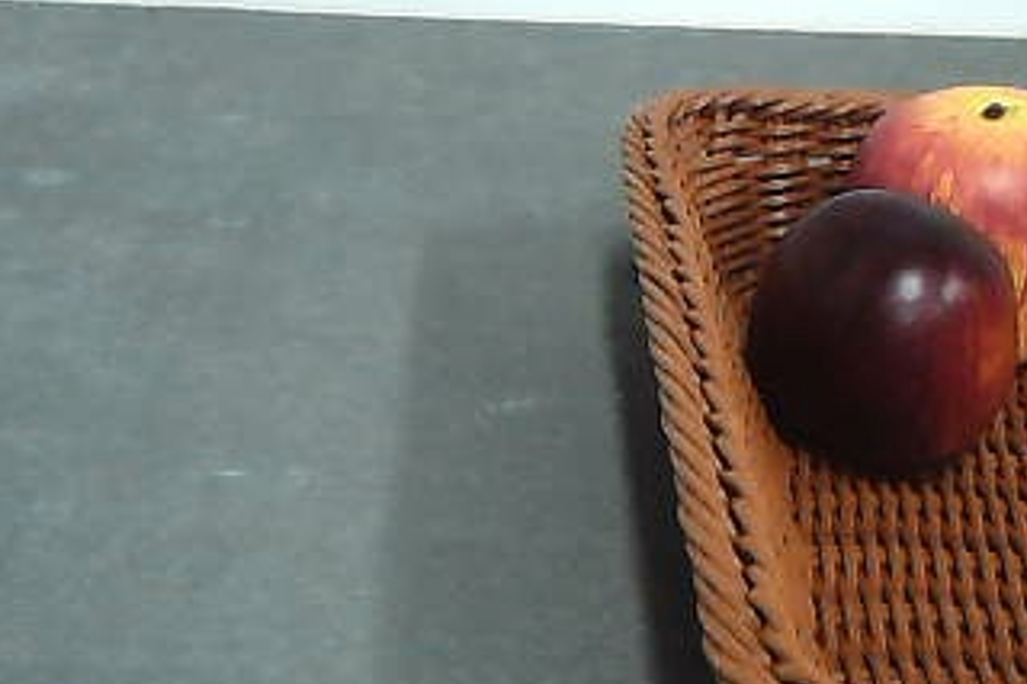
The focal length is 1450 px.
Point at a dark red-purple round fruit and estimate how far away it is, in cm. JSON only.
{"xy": [887, 313], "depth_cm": 32.9}
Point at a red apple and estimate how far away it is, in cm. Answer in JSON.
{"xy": [996, 152], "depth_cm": 36.9}
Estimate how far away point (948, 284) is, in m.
0.329
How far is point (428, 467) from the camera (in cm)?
37.2
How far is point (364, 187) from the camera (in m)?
0.522
